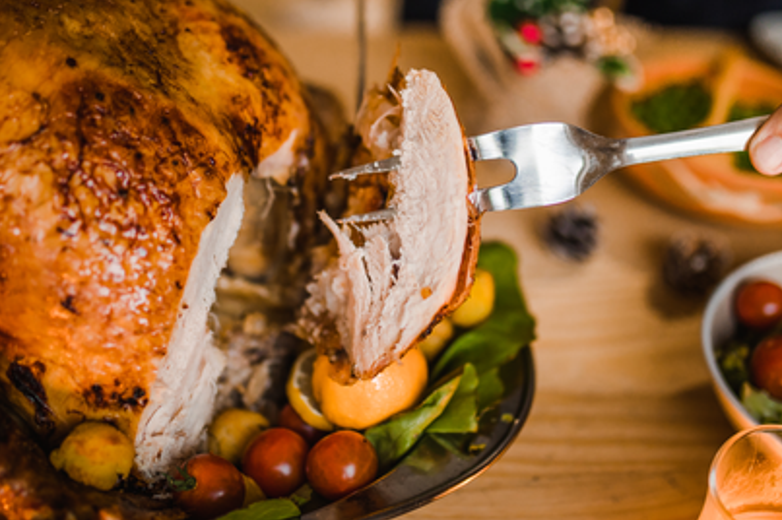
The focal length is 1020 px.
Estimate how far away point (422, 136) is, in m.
0.411
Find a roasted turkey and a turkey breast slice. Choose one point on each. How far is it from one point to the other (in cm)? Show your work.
Roasted turkey: pixel (65, 218), depth ~ 37.3 cm
Turkey breast slice: pixel (406, 245), depth ~ 40.5 cm
Offset in the image plane ~ 12.6 cm
Depth offset = 40.5 - 37.3 = 3.2 cm
Distance = sqrt(offset in the image plane**2 + depth offset**2) = sqrt(12.6**2 + 3.2**2) = 13.0 cm
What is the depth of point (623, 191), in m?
0.690
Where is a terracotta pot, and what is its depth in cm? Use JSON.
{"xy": [720, 169], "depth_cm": 62.6}
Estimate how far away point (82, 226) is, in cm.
37.5
